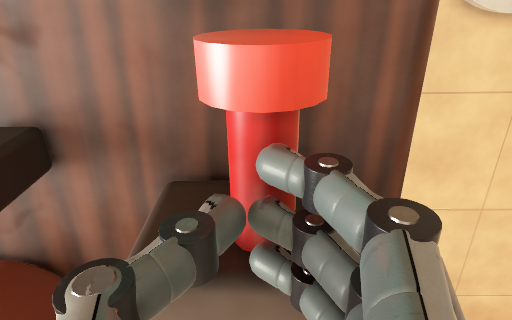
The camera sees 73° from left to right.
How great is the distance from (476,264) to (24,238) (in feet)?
4.776

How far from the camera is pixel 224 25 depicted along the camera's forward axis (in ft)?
0.557

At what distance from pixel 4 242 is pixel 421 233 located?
26.2cm

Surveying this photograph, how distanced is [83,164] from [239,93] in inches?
5.52

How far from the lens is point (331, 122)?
19.1cm

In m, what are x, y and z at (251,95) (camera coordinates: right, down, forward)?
(-0.001, -0.020, 0.105)

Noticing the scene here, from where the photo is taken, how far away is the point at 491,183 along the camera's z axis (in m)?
1.120

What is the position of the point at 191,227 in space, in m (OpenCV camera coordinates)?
(-0.019, 0.019, 0.099)

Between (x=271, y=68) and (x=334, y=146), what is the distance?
106 millimetres

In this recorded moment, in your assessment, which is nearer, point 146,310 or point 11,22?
point 146,310

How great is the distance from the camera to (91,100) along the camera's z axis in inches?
7.37

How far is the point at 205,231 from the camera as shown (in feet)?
0.323

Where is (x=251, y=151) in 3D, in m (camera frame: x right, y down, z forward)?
(-0.002, -0.003, 0.125)

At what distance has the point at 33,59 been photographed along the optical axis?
0.178 m

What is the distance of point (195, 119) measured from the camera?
0.191 m

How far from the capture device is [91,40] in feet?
0.570

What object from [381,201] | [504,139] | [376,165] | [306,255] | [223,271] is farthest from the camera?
[504,139]

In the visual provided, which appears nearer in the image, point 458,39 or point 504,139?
point 458,39

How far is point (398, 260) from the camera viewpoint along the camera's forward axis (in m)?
0.060

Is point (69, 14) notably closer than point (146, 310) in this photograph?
No

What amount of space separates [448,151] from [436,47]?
328mm

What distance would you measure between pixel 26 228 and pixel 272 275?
0.189 metres

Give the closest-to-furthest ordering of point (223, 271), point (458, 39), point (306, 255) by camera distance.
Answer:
point (306, 255) < point (223, 271) < point (458, 39)
